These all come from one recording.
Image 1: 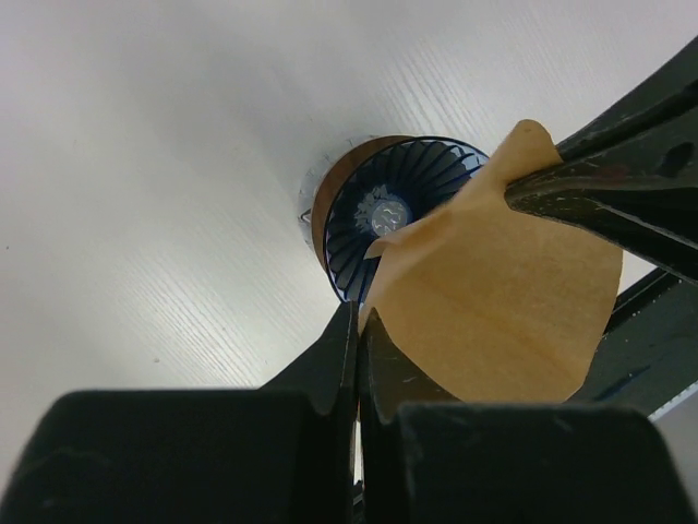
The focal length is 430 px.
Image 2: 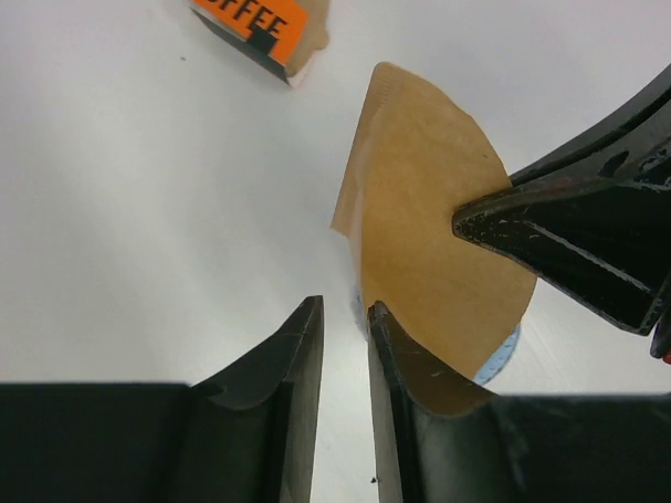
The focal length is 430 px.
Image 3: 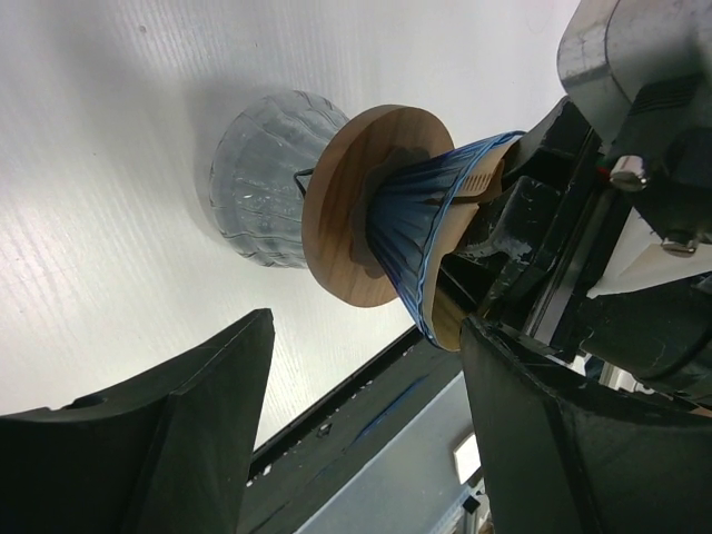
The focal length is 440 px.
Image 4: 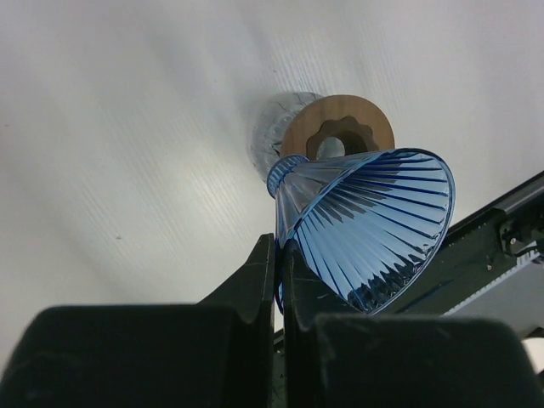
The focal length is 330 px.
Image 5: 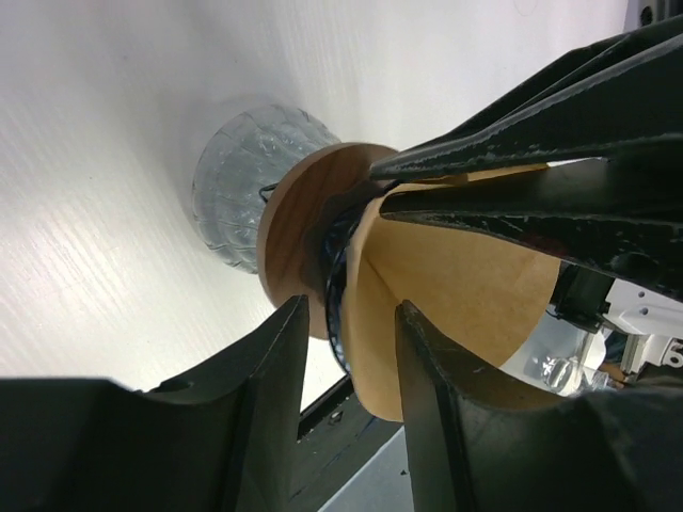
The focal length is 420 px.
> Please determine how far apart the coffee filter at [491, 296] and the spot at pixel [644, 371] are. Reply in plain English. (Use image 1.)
It's about 37.6 centimeters.
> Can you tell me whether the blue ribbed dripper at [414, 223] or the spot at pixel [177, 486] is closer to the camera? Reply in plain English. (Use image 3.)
Going with the spot at pixel [177, 486].
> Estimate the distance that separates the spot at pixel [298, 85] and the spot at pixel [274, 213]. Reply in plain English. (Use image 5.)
Estimated: 14.0 centimeters.
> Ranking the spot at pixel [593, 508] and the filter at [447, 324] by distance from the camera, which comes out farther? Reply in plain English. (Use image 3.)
The filter at [447, 324] sits farther back.
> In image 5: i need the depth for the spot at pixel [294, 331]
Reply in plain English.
It's 11.6 centimeters away.
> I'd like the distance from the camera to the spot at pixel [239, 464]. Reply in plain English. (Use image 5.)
6.3 centimeters or so.
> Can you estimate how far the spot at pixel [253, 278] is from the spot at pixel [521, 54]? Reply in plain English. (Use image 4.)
Estimated: 50.1 centimeters.
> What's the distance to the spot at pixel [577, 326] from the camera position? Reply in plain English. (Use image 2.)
That's 43.7 centimeters.
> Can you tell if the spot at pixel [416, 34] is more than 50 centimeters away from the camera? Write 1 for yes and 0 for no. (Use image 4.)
0
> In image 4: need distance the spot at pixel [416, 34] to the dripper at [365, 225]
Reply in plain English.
I'd say 29.3 centimeters.
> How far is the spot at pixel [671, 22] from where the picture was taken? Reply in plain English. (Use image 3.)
Maybe 6.3 centimeters.
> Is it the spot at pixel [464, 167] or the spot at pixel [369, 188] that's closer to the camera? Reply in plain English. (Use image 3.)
The nearer one is the spot at pixel [464, 167].
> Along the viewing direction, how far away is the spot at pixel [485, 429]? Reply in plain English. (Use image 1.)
About 3.2 centimeters from the camera.
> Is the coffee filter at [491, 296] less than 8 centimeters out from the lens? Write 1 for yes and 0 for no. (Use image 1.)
0
